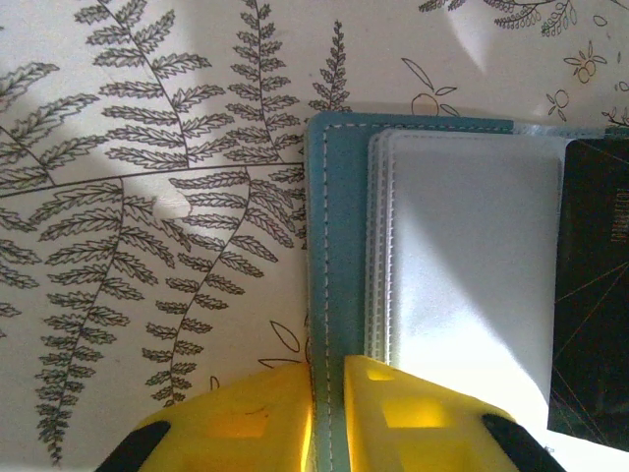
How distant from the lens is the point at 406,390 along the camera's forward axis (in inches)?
2.86

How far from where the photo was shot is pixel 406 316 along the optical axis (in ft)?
0.298

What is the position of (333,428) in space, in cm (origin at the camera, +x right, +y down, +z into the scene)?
(0.4, 4.6, 9.2)

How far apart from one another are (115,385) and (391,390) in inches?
2.20

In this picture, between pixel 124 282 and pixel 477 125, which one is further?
pixel 477 125

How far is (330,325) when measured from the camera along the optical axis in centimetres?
9.0

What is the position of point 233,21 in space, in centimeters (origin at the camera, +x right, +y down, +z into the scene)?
(-1.8, -4.6, 8.2)

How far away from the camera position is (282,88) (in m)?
0.086

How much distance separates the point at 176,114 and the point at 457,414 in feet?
0.255

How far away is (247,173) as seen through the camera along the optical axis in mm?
85

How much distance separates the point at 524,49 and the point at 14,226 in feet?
0.444

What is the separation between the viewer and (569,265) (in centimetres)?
10.4

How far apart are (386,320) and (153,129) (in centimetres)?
6.6

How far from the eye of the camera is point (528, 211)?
0.328 feet

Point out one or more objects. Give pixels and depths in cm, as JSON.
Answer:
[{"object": "teal card holder", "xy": [339, 226], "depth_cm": 8.9}]

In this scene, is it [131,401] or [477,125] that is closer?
[131,401]

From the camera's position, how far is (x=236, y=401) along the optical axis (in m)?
0.072
